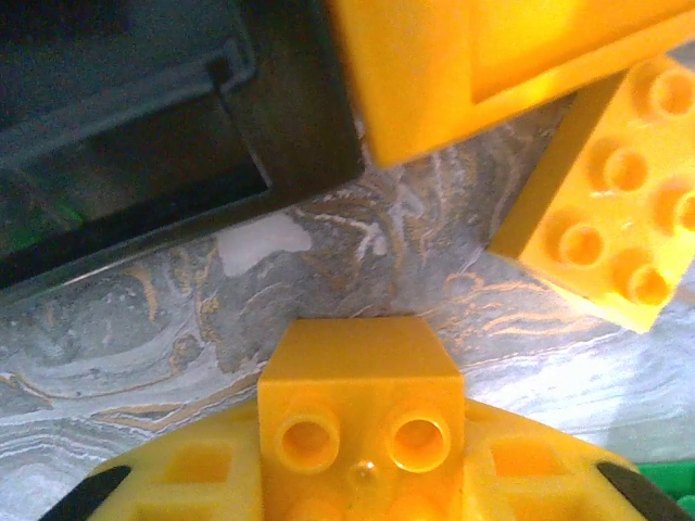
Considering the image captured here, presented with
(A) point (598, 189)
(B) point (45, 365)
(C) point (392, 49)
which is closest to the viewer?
(C) point (392, 49)

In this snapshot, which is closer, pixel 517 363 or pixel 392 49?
pixel 392 49

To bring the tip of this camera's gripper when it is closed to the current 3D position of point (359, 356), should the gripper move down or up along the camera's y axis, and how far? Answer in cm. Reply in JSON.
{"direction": "up", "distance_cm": 1.8}

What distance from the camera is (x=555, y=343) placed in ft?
0.35

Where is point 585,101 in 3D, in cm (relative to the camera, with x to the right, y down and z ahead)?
(5.0, -3.4, 9.1)

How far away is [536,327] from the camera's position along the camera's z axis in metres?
0.10

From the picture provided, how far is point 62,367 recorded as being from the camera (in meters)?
0.10

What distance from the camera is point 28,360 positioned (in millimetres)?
102

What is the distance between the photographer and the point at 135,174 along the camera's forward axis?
0.197ft

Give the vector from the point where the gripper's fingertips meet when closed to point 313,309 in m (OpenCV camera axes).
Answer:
(-0.011, -0.023, 0.010)

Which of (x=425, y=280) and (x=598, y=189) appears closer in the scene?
(x=598, y=189)

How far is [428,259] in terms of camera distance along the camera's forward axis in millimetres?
103

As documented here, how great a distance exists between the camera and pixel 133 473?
61mm

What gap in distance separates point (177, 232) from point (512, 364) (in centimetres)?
8.4

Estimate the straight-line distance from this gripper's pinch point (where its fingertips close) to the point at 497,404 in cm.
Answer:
3.8

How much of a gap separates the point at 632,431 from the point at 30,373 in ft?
0.50

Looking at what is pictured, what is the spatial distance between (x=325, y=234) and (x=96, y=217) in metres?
0.05

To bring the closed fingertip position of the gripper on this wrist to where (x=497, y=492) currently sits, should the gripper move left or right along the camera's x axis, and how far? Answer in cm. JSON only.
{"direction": "right", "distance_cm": 1.8}

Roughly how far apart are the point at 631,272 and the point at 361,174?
0.06 m

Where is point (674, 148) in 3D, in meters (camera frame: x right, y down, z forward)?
(0.062, -0.022, 0.081)

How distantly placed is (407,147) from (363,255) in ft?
0.13

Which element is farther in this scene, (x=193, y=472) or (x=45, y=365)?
(x=45, y=365)

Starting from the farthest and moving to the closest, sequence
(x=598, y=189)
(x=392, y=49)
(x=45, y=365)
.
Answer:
(x=45, y=365) > (x=598, y=189) > (x=392, y=49)

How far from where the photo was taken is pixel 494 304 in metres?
0.10

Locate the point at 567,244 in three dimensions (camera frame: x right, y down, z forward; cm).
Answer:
(4.2, -0.3, 8.3)

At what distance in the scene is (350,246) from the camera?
102mm
